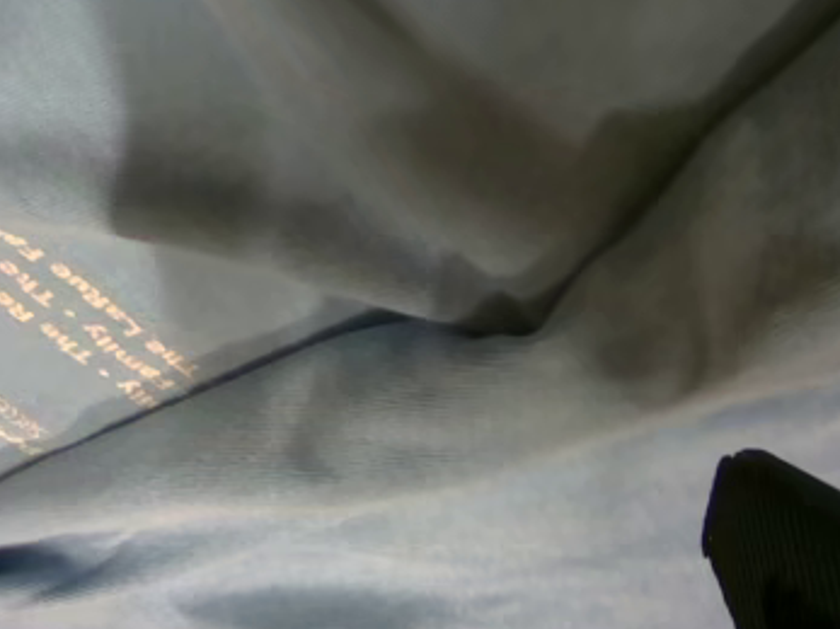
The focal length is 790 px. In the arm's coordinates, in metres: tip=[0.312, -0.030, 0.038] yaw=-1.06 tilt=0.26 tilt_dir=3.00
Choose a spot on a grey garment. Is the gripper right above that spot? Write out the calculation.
Grey garment: pixel (303, 37)
Spot straight below the gripper: (383, 266)
Error right in the image ≈ -0.013 m
Error up in the image ≈ 0.037 m
Image right, in the arm's axes = (cos(yaw), sin(yaw)) = (cos(-1.06), sin(-1.06)) = (0.489, -0.872)
Image up, in the arm's axes = (-sin(yaw), cos(yaw)) = (0.872, 0.489)
Move = error right × image right + error up × image up = -0.013 × (0.489, -0.872) + 0.037 × (0.872, 0.489) = (0.026, 0.029) m
Goal = tip + move = (0.312, -0.030) + (0.026, 0.029) = (0.338, -0.001) m
Distance to move = √(0.026² + 0.029²) = 0.039 m
Lined up (within 0.02 m)? 0.039 ≥ 0.02, so no
